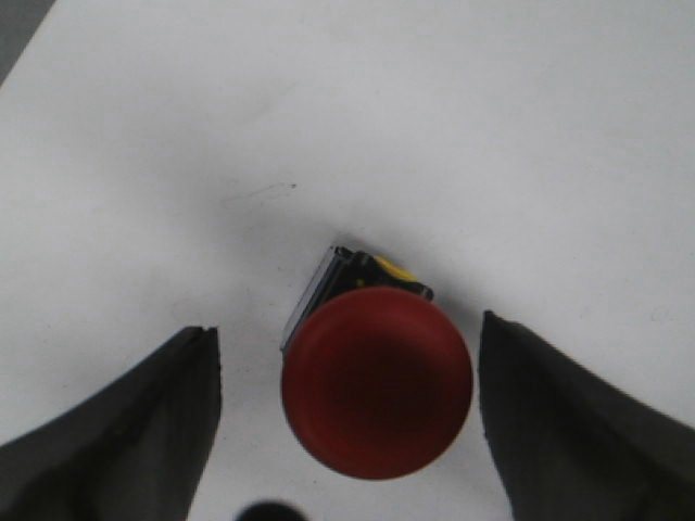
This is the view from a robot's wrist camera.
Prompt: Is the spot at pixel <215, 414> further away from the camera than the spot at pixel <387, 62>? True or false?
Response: false

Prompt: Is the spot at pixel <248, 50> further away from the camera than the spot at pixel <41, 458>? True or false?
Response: true

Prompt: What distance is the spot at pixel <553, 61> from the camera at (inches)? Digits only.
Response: 7.2

